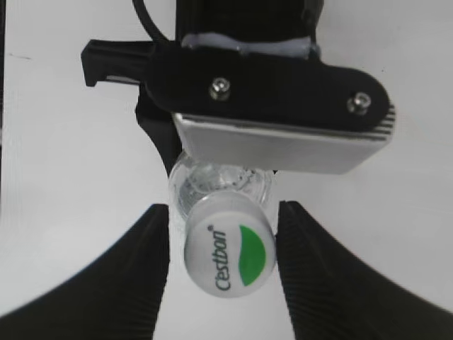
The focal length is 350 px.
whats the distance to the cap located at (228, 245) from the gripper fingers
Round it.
About 1 centimeter.
